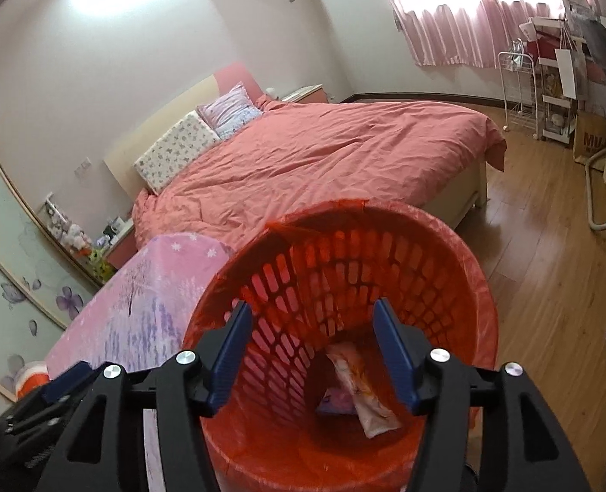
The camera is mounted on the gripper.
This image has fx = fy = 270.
Taking 1 m as the threshold, is the spot at pixel [306, 41] beyond it from the camera?
(A) No
(B) Yes
(B)
Of the spot at pixel [496, 150] and the spot at pixel [515, 177], which is a longer way from the camera?
(A) the spot at pixel [515, 177]
(B) the spot at pixel [496, 150]
(A)
Estimate depth: the spot at pixel [356, 262].
(A) 0.553 m
(B) 0.304 m
(B)
What depth would a depth sensor at the camera report for the spot at pixel [394, 37]?
(A) 1.740 m
(B) 1.231 m
(A)
Tell me the distance from the camera to the spot at pixel [174, 385].
(A) 0.030 m
(B) 0.062 m
(B)
Quick one: depth of the spot at pixel [210, 369]?
(A) 0.074 m
(B) 0.259 m
(C) 0.138 m
(A)
